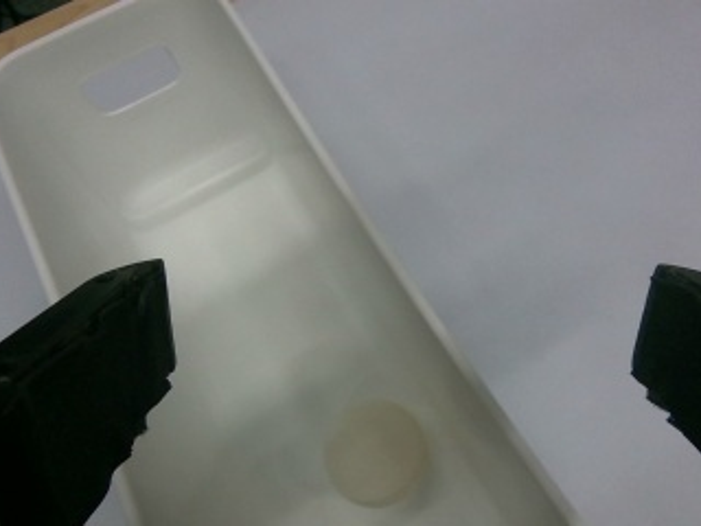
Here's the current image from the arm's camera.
Point to the tray. Answer in JSON.
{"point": [257, 250]}
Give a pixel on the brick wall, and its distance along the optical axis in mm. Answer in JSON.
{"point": null, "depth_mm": null}
